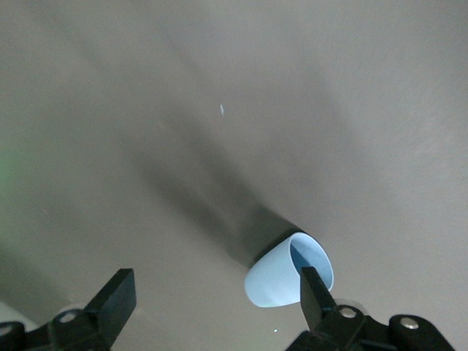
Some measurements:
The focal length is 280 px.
| the cup near 278,281 fingertip range (centimetres) | 18.3 |
